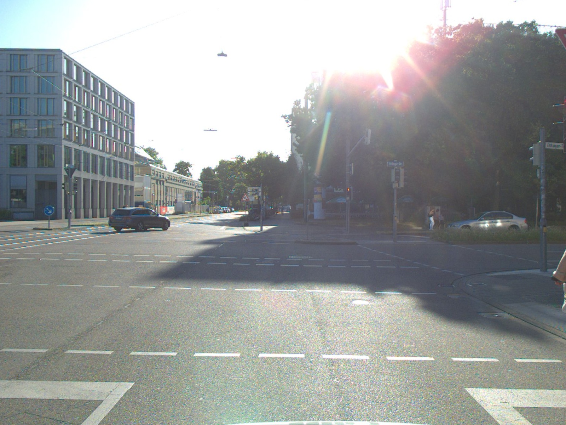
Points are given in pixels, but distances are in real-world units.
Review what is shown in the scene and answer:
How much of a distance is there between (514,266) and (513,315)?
310 inches

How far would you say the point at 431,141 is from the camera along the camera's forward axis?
41398mm

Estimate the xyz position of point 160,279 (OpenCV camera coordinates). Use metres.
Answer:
(-2.69, 1.39, 12.63)

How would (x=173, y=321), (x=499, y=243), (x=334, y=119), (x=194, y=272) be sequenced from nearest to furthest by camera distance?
(x=173, y=321), (x=194, y=272), (x=499, y=243), (x=334, y=119)

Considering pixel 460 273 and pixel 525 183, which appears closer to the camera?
pixel 460 273

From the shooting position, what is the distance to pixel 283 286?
11.9m

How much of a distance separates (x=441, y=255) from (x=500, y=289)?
832 centimetres

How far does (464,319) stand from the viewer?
844 centimetres

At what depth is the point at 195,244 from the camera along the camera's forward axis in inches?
932

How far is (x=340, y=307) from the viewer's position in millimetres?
9479

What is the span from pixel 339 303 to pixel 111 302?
3846 millimetres

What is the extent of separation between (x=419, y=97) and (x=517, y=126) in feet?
25.1

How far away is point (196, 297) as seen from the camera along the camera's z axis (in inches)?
403

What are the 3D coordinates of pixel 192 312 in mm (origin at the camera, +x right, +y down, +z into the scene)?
(-1383, 1456, 8793)

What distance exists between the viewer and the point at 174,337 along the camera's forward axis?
718 cm

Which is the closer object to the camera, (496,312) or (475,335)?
(475,335)

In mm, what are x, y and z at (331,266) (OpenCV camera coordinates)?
(1401, 1459, 16302)

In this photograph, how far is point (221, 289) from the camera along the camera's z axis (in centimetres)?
1137

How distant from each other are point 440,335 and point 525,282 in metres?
5.56

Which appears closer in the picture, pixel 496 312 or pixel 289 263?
pixel 496 312

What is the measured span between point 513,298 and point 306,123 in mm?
38155

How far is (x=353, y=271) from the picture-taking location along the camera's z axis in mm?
14951

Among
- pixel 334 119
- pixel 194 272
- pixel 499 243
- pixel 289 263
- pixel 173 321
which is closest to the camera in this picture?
pixel 173 321
